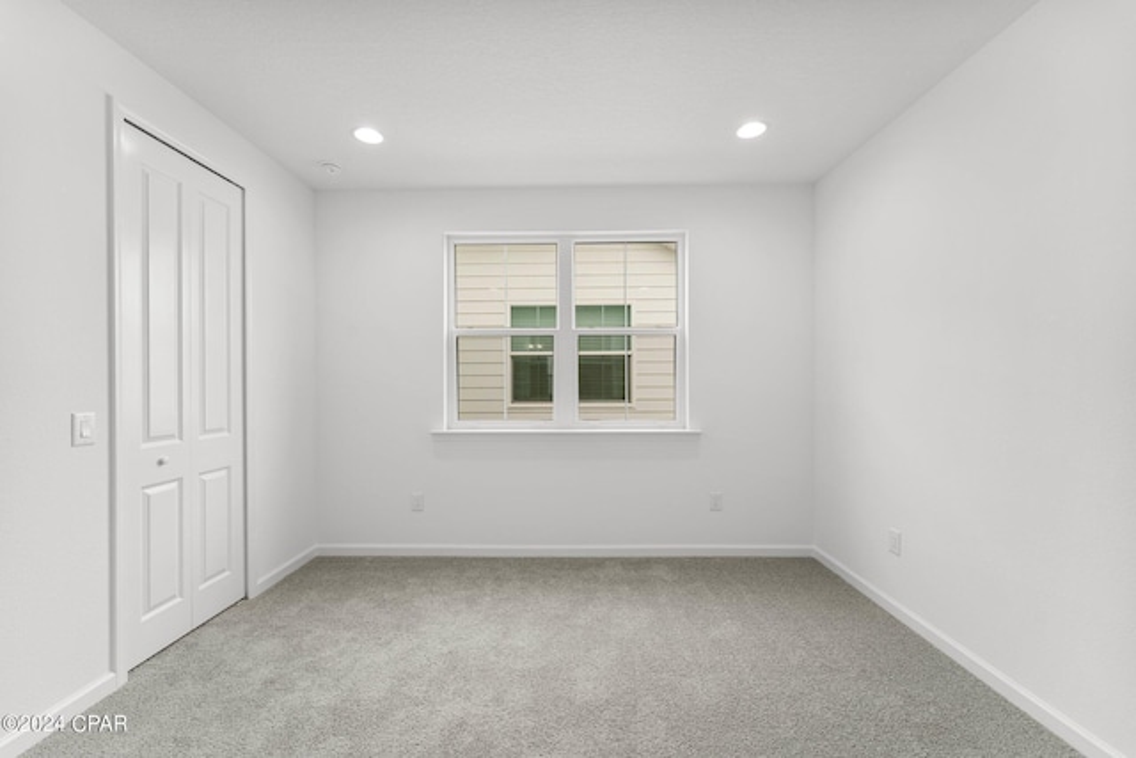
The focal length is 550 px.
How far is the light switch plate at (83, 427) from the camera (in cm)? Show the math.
Endpoints: (82, 411), (82, 446)
Physical span: about 12.8 cm
Span in the image = 446 - 411 = 35 px
Depth = focal length * physical span / span in the image = 550 * 12.8 / 35 = 201.1 cm
